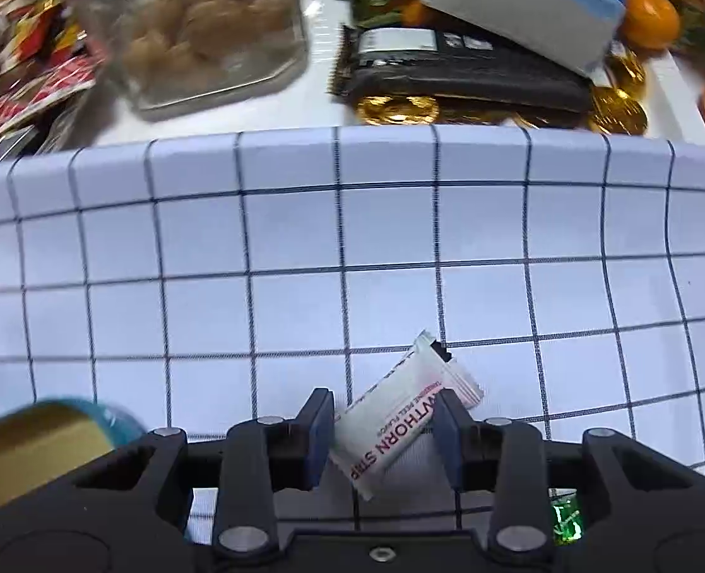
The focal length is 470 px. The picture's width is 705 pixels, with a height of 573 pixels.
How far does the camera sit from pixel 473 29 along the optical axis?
226 millimetres

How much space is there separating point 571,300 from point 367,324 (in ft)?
0.304

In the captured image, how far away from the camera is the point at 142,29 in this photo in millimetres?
203

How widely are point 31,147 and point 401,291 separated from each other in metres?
0.223

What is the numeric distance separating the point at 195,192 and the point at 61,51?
0.203 meters

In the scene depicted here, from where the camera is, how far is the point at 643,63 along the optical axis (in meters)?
0.229

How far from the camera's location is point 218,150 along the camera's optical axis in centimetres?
18.4

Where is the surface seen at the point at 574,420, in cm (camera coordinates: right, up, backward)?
(9.4, -5.7, -17.8)

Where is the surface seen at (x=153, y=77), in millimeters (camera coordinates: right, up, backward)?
(-117, 120, -236)

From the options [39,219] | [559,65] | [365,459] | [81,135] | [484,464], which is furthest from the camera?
[81,135]

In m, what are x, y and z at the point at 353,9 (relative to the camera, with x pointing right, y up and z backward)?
(-0.002, 0.160, -0.238)

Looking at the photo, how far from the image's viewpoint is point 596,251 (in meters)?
0.200

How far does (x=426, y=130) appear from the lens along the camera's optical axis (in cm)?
18.6

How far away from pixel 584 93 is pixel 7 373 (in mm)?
333

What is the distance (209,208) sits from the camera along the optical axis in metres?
0.193

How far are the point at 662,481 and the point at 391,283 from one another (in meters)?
0.144

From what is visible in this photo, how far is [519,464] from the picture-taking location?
3.11 inches

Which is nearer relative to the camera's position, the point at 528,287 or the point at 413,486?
the point at 413,486

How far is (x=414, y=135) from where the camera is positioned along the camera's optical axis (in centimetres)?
18.5

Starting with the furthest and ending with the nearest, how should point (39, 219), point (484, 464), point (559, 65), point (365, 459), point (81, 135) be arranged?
point (81, 135)
point (559, 65)
point (39, 219)
point (365, 459)
point (484, 464)

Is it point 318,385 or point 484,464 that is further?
point 318,385

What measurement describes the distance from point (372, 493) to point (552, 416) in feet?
0.268

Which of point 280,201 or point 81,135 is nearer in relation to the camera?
point 280,201
